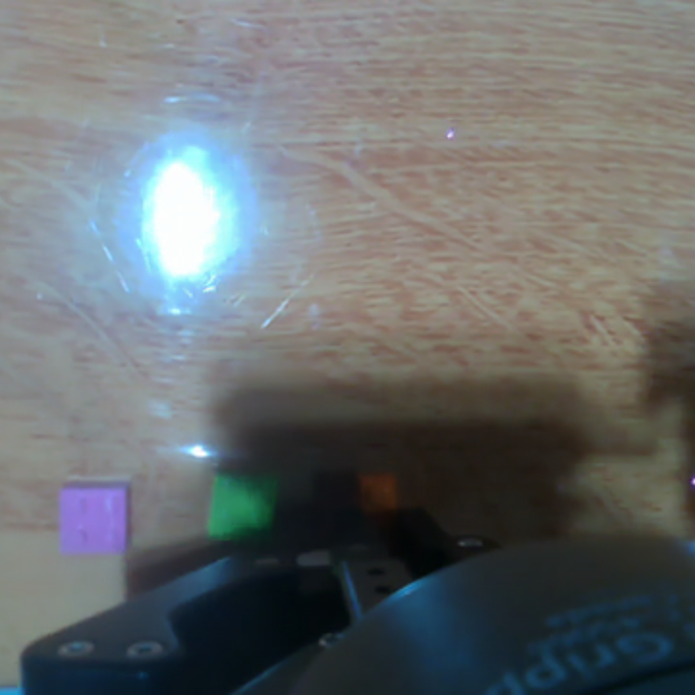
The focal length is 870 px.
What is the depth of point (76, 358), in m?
0.222
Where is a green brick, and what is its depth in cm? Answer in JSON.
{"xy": [244, 493], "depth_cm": 22.0}
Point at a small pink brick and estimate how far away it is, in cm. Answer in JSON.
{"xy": [89, 502], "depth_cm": 21.5}
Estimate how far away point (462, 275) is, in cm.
22.4
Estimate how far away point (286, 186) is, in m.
0.221
